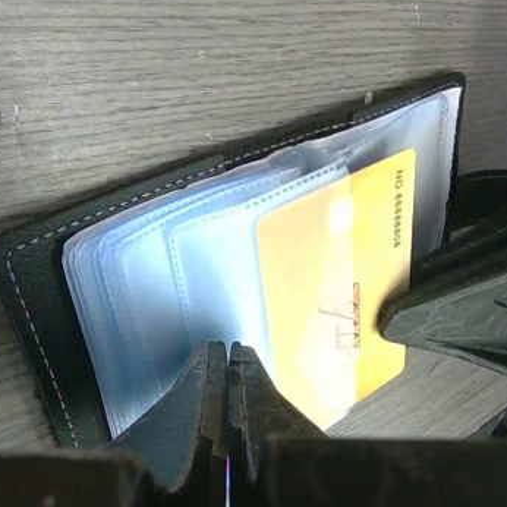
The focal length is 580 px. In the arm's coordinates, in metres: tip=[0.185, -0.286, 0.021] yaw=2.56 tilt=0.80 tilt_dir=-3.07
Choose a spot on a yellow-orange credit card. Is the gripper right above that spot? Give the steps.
Yellow-orange credit card: pixel (334, 248)
Where the gripper would land: (198, 341)
Offset right in the picture ~ 0.037 m
Offset up in the picture ~ 0.022 m
Picture right, in the arm's axes = (cos(yaw), sin(yaw)) = (cos(2.56), sin(2.56)) = (-0.836, 0.549)
Picture up, in the arm's axes = (-sin(yaw), cos(yaw)) = (-0.549, -0.836)
Move = offset right * picture right + offset up * picture up = 0.037 * (-0.836, 0.549) + 0.022 * (-0.549, -0.836) = (-0.043, 0.002) m
New position = tip + move = (0.185, -0.286) + (-0.043, 0.002) = (0.142, -0.284) m
Length of the move = sqrt((-0.043)**2 + 0.002**2) = 0.043 m
Lined up (within 0.02 m)? 0.043 >= 0.02, so no
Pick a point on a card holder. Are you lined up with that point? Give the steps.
Card holder: pixel (25, 255)
Where the gripper would land: (198, 341)
Offset right in the picture ~ -0.045 m
Offset up in the picture ~ 0.037 m
Picture right, in the arm's axes = (cos(yaw), sin(yaw)) = (cos(2.56), sin(2.56)) = (-0.836, 0.549)
Picture up, in the arm's axes = (-sin(yaw), cos(yaw)) = (-0.549, -0.836)
Move = offset right * picture right + offset up * picture up = -0.045 * (-0.836, 0.549) + 0.037 * (-0.549, -0.836) = (0.017, -0.056) m
New position = tip + move = (0.185, -0.286) + (0.017, -0.056) = (0.202, -0.342) m
Length of the move = sqrt(0.017**2 + (-0.056)**2) = 0.059 m
Lined up (within 0.02 m)? 0.059 >= 0.02, so no
